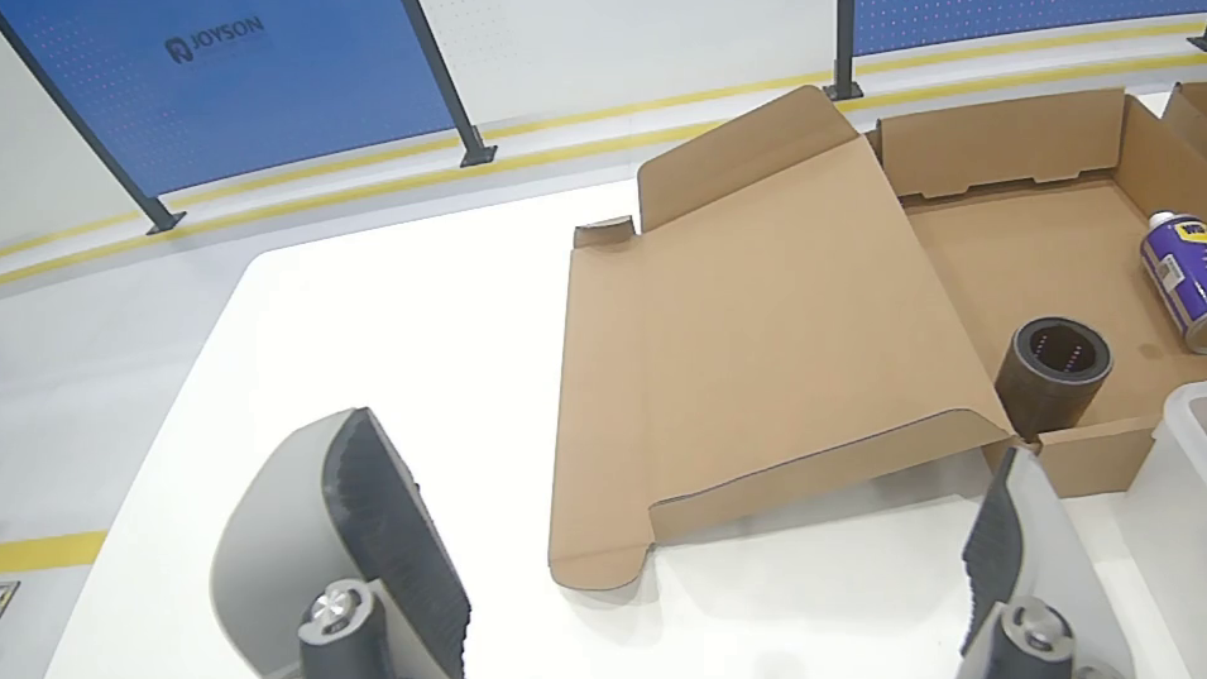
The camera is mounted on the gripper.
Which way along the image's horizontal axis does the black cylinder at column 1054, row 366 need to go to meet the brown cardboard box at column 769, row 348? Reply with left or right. Left.
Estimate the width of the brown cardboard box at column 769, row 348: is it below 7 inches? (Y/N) N.
